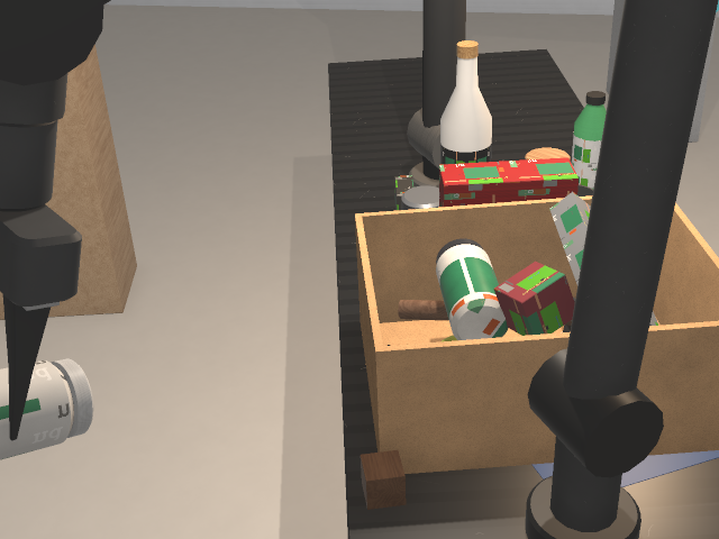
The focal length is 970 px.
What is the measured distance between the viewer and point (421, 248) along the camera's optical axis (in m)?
1.265

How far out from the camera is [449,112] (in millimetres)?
1422

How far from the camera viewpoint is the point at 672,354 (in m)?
1.014

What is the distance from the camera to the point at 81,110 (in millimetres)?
2205

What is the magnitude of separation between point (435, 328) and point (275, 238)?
5.080ft

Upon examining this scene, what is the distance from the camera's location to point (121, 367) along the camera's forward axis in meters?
2.299

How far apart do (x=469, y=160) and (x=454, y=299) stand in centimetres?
37.9

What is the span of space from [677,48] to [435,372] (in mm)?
425

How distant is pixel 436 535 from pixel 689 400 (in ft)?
1.009

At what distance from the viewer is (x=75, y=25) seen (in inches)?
20.57

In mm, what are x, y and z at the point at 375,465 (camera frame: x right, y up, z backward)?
(17, -208, -1029)

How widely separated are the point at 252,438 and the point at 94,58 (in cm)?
101.8

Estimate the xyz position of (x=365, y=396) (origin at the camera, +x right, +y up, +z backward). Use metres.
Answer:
(0.008, -0.157, -1.194)

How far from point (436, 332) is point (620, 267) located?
517 millimetres

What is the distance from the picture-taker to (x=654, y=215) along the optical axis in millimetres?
774

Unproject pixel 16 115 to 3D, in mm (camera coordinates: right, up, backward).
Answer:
(-195, 88, -543)

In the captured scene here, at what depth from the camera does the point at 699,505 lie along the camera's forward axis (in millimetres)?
1020

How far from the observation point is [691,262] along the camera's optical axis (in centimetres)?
116.9
